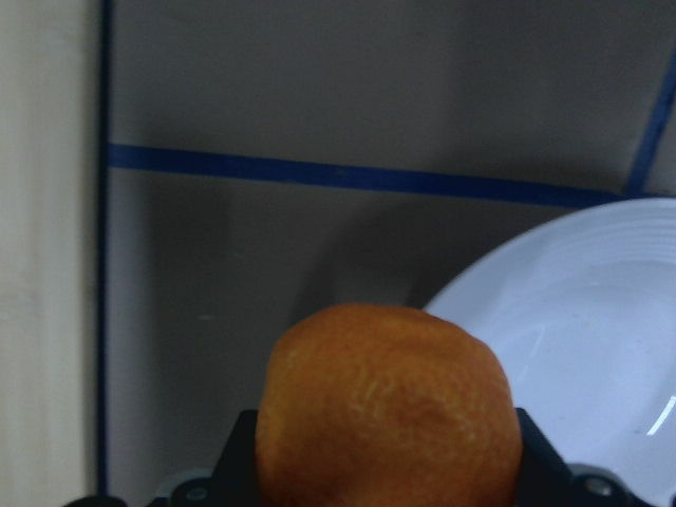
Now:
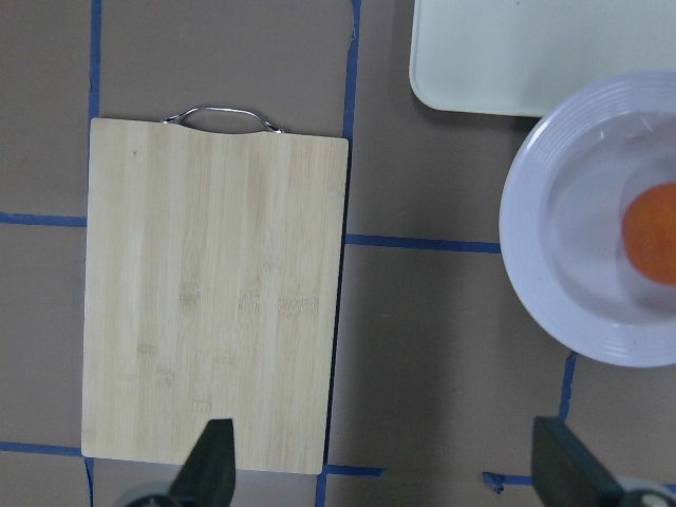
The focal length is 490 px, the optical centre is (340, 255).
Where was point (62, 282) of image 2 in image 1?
out of view
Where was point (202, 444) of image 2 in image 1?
on the gripper
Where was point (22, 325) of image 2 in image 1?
out of view
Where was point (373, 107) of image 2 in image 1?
out of view
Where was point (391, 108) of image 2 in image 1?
out of view
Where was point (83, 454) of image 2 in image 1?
out of view
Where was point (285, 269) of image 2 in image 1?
out of view
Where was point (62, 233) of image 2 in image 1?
out of view
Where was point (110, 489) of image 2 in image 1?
out of view
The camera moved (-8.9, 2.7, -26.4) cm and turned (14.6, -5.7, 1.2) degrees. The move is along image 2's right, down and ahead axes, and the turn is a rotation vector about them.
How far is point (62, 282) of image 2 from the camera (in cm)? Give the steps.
Match in image 1: out of view, so can't triangulate
Estimated depth: about 48.4 cm
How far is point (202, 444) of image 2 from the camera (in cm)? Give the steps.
Match in image 1: it moves with the camera, so can't triangulate
Estimated depth: about 13.0 cm
